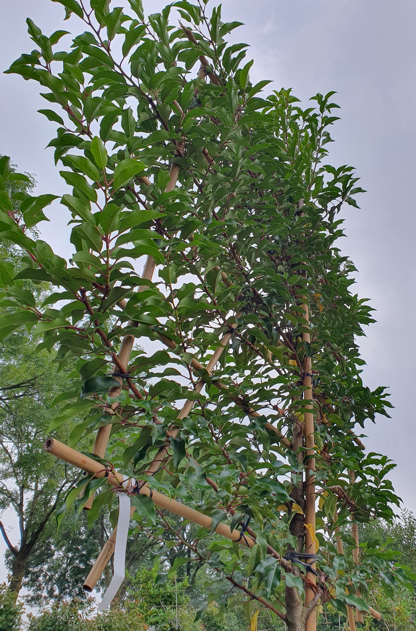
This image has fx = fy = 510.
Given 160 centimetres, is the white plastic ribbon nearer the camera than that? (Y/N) Y
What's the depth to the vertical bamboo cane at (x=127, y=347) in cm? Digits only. 105.7
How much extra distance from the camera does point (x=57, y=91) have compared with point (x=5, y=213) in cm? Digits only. 14.2
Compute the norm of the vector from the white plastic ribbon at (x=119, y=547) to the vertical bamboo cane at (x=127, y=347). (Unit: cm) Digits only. 38.1
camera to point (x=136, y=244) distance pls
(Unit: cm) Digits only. 94.0
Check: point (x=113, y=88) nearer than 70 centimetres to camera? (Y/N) N
